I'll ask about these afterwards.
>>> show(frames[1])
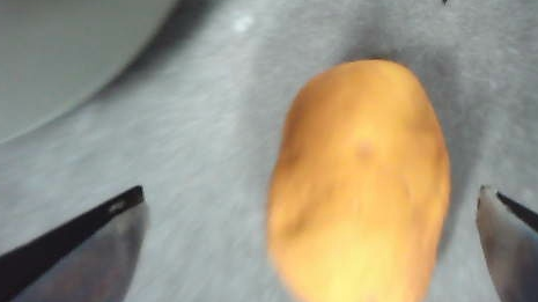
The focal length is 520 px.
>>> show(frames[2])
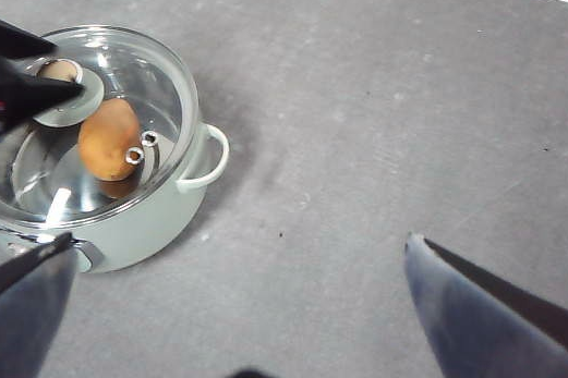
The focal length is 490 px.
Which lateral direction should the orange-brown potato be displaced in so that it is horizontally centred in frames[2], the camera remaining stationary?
Right
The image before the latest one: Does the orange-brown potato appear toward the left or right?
Right
